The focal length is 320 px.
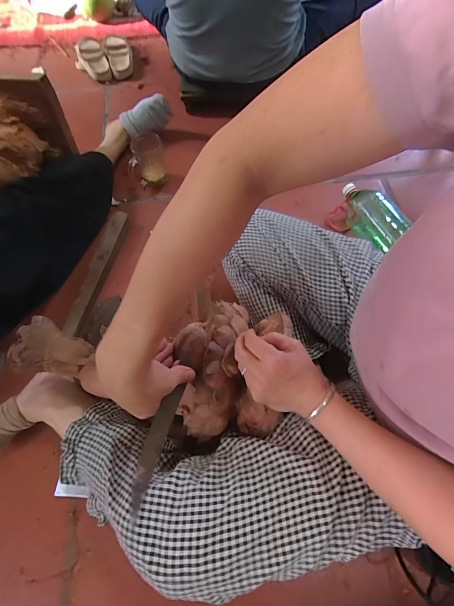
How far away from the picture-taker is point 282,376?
1.197 feet

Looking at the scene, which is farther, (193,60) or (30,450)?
(193,60)

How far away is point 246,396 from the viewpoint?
0.443 meters

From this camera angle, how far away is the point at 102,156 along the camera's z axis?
820mm

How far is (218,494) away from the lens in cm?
35.8

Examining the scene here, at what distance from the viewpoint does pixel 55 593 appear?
1.631ft

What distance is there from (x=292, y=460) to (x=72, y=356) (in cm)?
34.6

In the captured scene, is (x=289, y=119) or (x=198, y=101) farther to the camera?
(x=198, y=101)

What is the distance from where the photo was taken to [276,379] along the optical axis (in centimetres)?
36.3

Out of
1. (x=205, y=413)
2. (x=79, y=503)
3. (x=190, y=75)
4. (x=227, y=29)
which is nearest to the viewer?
(x=205, y=413)

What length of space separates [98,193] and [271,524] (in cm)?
76.0

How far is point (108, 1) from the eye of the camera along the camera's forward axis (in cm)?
109.3

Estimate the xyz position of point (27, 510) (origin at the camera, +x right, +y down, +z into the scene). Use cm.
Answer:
(-34.5, 35.9, 54.9)

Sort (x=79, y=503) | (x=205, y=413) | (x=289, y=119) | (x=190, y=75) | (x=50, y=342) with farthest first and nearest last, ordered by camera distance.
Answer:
(x=190, y=75) > (x=79, y=503) > (x=50, y=342) > (x=205, y=413) > (x=289, y=119)

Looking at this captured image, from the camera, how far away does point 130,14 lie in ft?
3.839

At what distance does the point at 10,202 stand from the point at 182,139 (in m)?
0.527

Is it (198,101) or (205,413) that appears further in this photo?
(198,101)

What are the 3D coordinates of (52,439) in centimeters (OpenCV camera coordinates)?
(-32.6, 25.5, 59.1)

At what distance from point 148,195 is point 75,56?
64.0 cm

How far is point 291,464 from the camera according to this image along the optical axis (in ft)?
1.219

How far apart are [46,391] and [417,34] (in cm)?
64.3

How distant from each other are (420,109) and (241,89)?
2.838 feet

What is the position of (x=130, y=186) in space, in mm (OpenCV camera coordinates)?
(-264, -320, 872)
